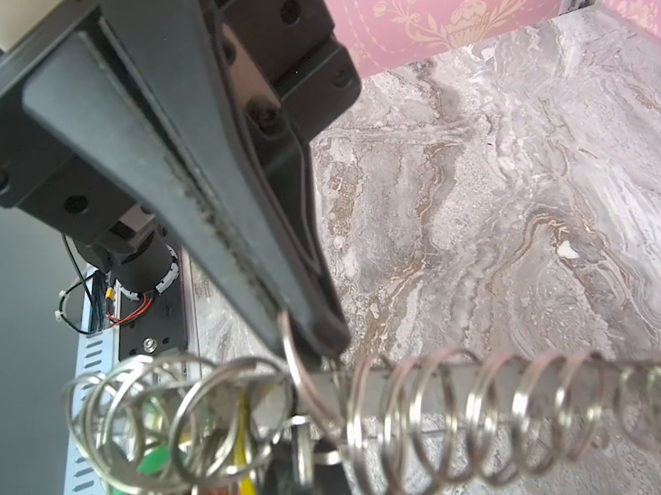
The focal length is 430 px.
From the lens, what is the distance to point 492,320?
42.6 centimetres

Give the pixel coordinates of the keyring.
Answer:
(516, 416)

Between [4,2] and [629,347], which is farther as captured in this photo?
[629,347]

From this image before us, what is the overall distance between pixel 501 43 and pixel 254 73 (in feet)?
2.284

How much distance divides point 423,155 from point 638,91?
295 mm

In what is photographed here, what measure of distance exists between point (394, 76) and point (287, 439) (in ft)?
2.150

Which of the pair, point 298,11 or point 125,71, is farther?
point 298,11

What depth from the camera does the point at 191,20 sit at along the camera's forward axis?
0.084 metres

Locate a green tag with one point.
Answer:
(159,459)

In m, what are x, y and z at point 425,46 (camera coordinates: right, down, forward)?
(0.165, -0.334, 0.753)

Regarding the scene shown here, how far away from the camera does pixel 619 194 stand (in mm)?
493

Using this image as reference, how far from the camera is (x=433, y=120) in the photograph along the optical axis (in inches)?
23.63

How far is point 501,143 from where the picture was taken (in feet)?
1.832

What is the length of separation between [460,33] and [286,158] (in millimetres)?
757

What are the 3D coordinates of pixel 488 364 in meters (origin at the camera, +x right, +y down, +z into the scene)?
(0.031, 0.022, 0.091)

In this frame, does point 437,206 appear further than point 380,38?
No

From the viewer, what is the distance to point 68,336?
46.6cm

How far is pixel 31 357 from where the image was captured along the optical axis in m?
0.456

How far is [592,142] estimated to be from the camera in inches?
21.26
